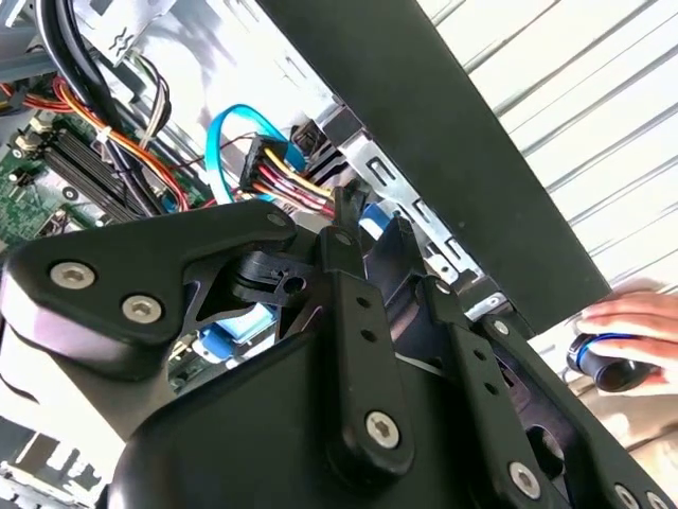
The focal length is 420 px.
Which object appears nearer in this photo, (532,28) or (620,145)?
(532,28)

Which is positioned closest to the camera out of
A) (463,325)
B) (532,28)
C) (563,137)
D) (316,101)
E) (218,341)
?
(463,325)

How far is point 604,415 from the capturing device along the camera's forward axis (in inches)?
22.54

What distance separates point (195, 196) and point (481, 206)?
0.247 metres

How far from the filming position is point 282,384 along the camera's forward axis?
2.82 inches

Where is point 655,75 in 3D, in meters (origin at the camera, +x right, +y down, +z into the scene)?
(0.221, -0.123, 0.289)

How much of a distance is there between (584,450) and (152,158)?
23.3cm

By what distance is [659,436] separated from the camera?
1.781 feet

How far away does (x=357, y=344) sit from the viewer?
0.079m

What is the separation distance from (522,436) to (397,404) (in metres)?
0.026

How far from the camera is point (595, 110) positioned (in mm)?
303

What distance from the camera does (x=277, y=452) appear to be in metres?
0.061

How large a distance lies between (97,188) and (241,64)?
14.6cm

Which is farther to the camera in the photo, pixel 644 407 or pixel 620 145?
pixel 644 407

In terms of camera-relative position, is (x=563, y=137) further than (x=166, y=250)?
Yes

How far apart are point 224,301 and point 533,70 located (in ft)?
0.919

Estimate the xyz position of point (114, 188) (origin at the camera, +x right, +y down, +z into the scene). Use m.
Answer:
(-0.172, -0.049, 0.322)

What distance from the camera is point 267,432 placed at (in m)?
0.063

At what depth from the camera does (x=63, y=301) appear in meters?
0.063

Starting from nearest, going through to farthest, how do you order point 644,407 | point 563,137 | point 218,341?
point 218,341
point 563,137
point 644,407

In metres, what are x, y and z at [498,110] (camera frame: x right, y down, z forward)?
(0.117, -0.103, 0.303)

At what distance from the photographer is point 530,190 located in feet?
0.498

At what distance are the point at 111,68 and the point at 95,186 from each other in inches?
3.47
